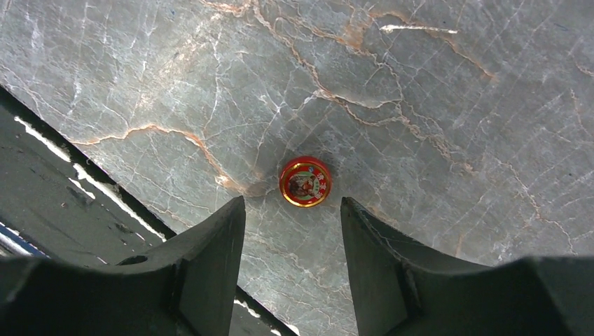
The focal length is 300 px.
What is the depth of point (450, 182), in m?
0.157
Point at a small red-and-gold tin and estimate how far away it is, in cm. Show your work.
Location: (306, 180)
Edges: (279, 181), (330, 181)
Span in pixels = 330 − 279 = 51 px
Actual span ≈ 2.5 cm
Depth = focal length × actual span ÷ span in pixels = 300 × 2.5 ÷ 51 = 14.7 cm
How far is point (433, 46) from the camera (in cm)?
13.4
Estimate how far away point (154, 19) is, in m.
0.131
